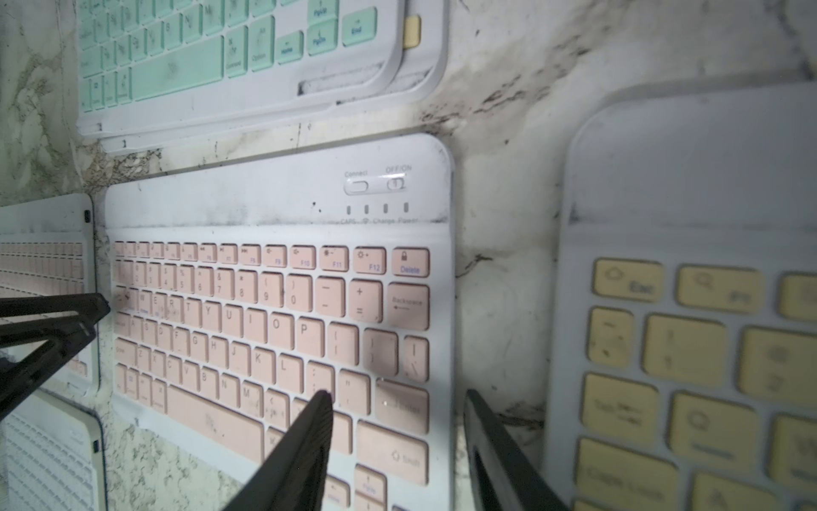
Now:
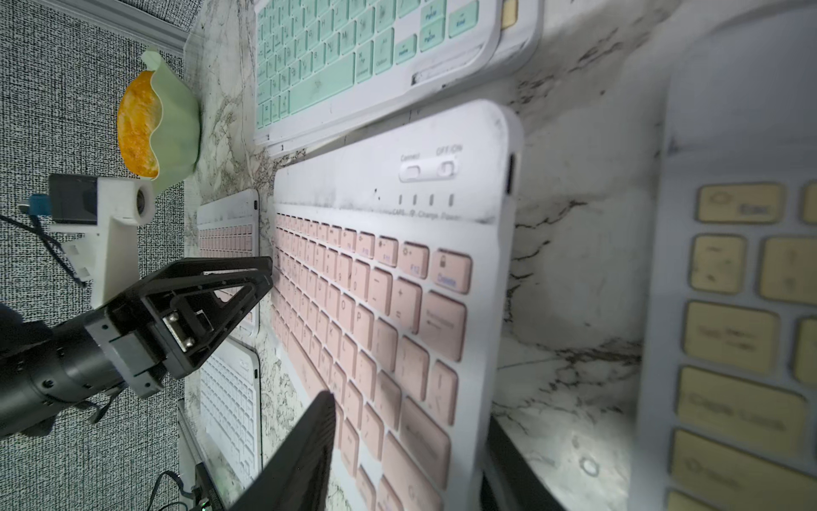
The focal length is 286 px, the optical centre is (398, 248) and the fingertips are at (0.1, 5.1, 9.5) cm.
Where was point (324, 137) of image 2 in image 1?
[185, 139]
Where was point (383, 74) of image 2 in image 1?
[262, 73]
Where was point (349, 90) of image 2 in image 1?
[217, 85]
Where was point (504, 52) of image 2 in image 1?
[406, 77]
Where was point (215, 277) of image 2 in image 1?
[7, 328]
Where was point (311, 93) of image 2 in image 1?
[163, 78]
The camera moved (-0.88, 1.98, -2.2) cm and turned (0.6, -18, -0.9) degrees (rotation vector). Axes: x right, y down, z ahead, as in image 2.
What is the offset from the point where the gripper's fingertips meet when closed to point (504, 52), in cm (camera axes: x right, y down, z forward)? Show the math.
Same point in image 1: (406, 77)
Lens distortion: small, but non-square pixels can throw off triangulation
Depth by eye ≈ 11.3 cm
Right of the camera ≈ 4.2 cm
Down from the camera ≈ -7.2 cm
From the fingertips = (right, down, depth) - fingertips = (4.2, -7.2, 11.3) - (0.1, 5.1, 9.5) = (4.1, -12.3, 1.8) cm
Is that point where the fingertips would close? no
